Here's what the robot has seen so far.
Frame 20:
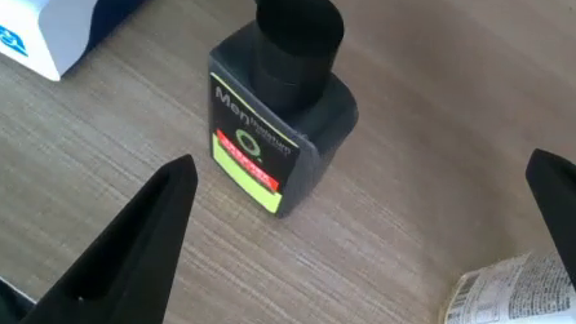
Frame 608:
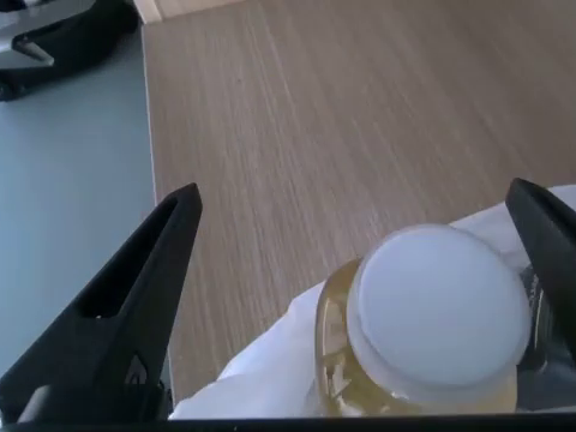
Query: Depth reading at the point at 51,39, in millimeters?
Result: 1228 mm
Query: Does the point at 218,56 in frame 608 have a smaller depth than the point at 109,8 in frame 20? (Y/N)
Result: N
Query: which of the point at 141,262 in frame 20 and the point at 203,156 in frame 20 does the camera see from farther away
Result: the point at 203,156 in frame 20
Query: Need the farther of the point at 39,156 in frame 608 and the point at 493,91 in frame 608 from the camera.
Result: the point at 39,156 in frame 608
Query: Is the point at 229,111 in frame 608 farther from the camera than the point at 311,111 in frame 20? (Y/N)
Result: Y
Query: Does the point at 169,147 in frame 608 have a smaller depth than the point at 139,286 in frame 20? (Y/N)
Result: N
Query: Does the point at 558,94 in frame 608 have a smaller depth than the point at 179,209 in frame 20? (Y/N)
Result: N
